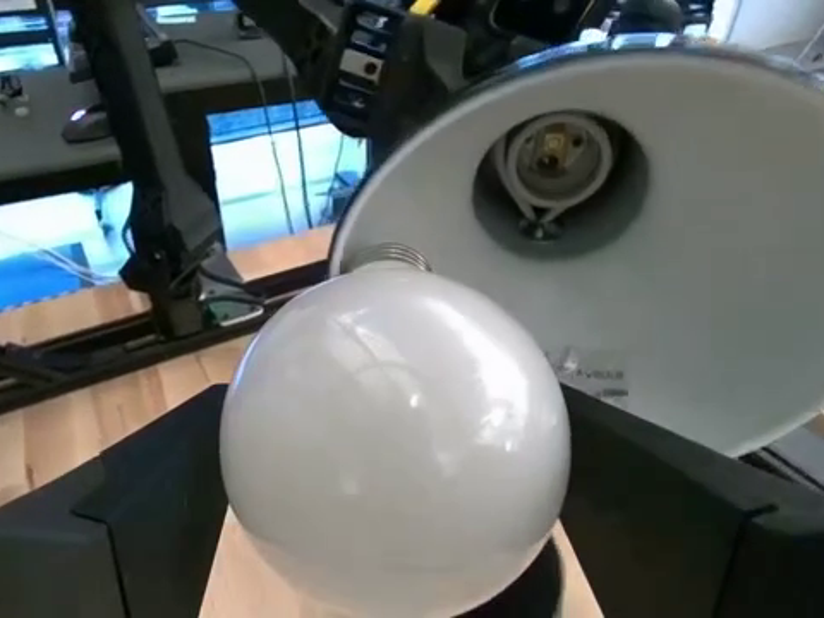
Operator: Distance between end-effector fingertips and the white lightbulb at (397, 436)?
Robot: 3.3 centimeters
